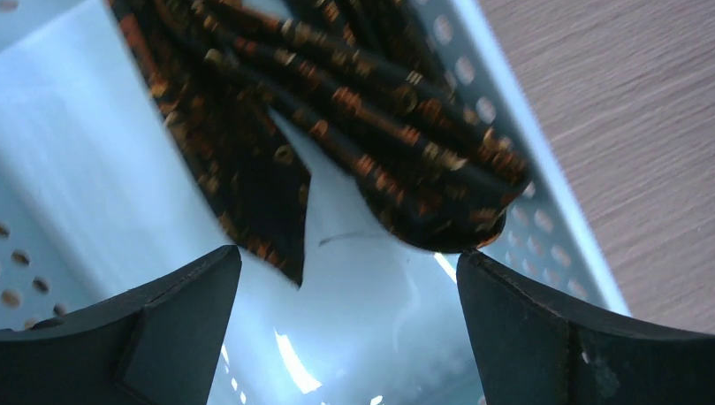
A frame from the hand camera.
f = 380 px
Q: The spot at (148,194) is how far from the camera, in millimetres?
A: Roughly 190 mm.
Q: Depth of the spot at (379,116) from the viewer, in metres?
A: Roughly 0.125 m.
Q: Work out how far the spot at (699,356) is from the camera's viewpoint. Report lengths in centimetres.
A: Roughly 4.7 cm.
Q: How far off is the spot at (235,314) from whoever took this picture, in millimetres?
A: Roughly 200 mm.
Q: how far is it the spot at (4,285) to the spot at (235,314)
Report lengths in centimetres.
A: Roughly 9.7 cm.
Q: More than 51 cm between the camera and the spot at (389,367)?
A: No.
